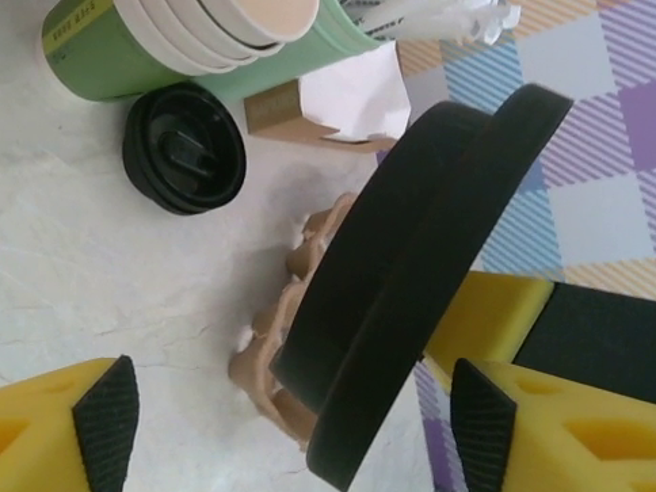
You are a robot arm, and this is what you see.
Camera's-eye view: which sideways move, right or left, would carry the gripper clear of the black lid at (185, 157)?
Answer: Right
If this photo were printed across a two-page spread, which page would the black lid be on, left or right?
Answer: Left
